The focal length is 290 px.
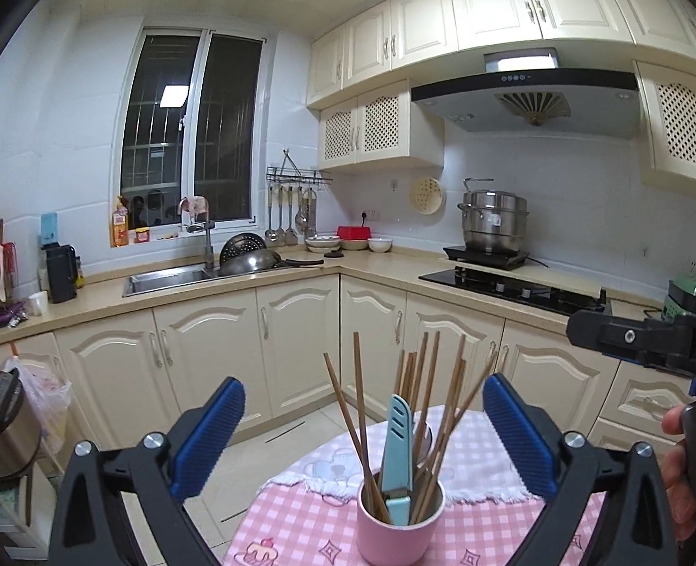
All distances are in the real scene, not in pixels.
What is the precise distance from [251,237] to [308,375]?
75.8cm

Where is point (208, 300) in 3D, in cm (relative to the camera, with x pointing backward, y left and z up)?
(-100.9, 52.9, -6.1)

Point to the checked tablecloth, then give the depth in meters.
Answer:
(304, 538), 0.236 meters

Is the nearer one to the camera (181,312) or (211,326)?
(181,312)

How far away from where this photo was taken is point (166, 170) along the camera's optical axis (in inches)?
51.61

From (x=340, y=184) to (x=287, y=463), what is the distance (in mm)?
1757

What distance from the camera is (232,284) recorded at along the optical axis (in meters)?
1.062

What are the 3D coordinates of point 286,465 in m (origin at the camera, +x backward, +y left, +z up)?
(-1.088, 0.285, -0.800)

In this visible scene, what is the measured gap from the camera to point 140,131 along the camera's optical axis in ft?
3.724

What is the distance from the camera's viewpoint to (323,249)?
1.756 metres

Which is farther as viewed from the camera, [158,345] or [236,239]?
[236,239]

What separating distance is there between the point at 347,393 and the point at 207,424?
5.169 feet

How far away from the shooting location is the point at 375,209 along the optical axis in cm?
193.3

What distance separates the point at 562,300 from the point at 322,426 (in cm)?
124.5

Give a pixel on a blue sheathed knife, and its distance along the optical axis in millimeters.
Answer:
[398, 457], 232 millimeters

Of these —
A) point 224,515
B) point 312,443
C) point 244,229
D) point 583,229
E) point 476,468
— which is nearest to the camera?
point 476,468

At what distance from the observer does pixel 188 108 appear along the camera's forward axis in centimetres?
128.0

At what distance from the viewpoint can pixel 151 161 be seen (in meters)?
1.236

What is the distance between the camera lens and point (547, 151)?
1026mm
